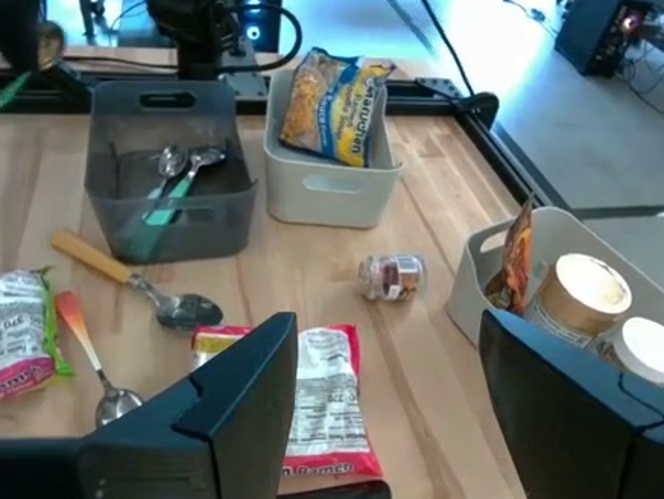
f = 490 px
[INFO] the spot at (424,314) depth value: 18.1 inches.
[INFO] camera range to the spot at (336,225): 20.8 inches.
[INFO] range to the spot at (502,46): 131.4 inches.
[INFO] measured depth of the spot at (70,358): 14.9 inches.
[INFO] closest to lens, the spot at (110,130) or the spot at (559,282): The spot at (559,282).
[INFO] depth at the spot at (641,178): 92.8 inches.
